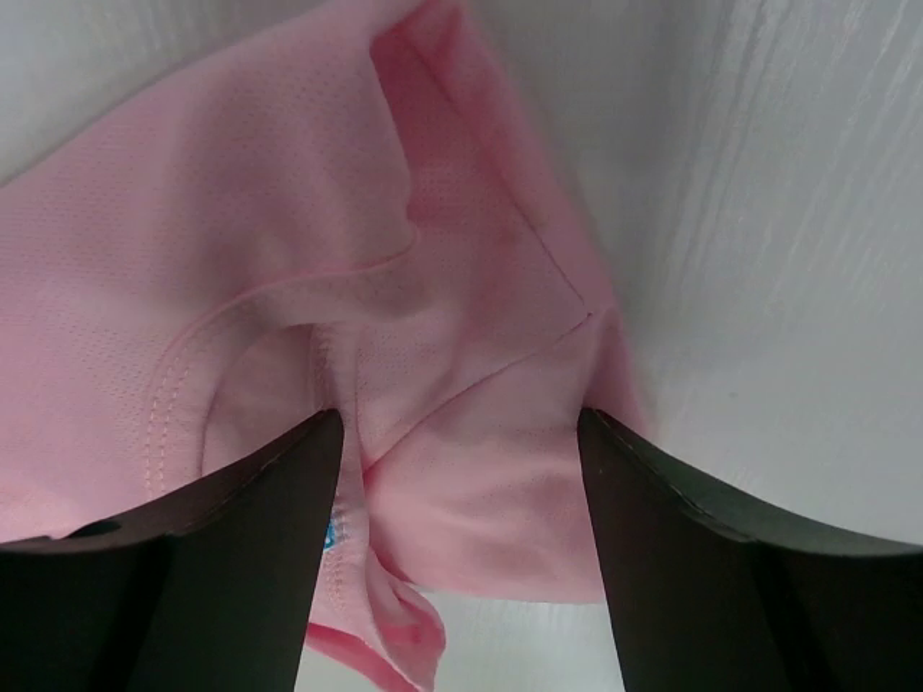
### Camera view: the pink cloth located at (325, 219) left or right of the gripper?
left

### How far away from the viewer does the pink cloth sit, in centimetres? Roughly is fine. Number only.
11

